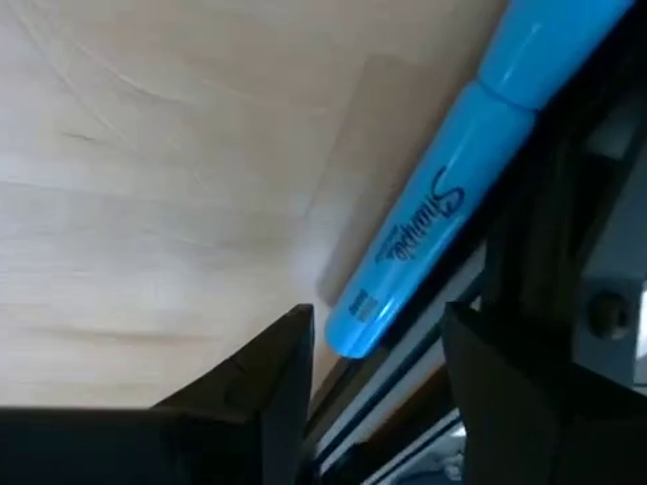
Input: Panning which way, left or right, would be sensible if you want the black frame rail at (534, 256) centred in the shot?
Output: Right.
Input: Counting pixel columns from the left edge, does the black frame rail at (534, 256) come after the middle column?
Output: Yes.
